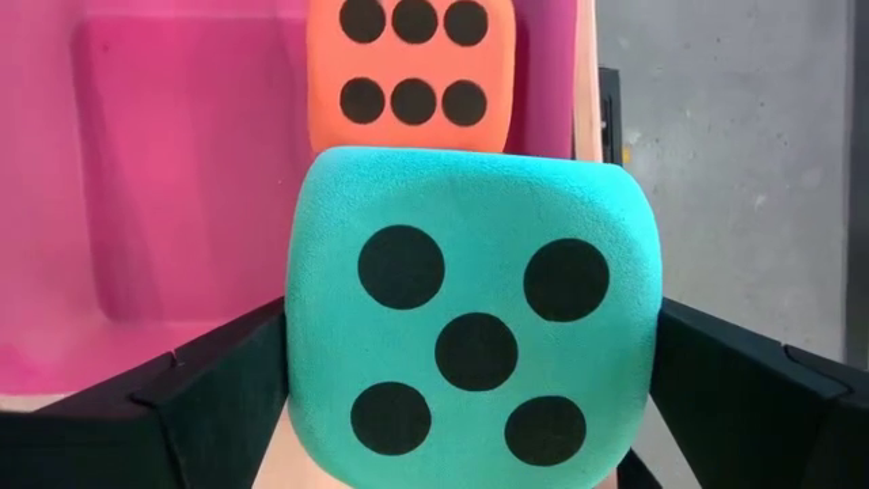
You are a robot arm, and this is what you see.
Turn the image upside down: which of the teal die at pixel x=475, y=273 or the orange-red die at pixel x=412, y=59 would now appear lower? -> the orange-red die
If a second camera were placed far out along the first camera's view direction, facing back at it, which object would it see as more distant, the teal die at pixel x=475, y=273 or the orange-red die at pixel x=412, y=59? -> the teal die
